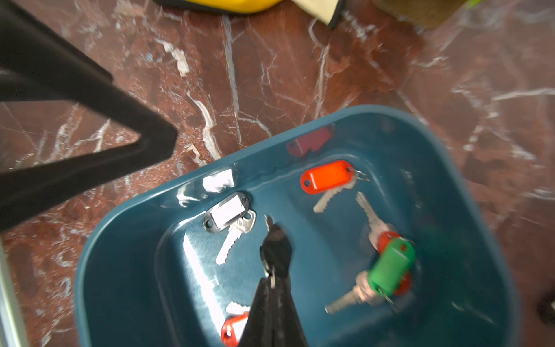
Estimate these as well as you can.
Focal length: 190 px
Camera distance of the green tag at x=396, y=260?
16.4 centimeters.
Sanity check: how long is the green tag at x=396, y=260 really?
4.9 centimeters.
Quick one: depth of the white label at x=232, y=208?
17.8 centimeters.
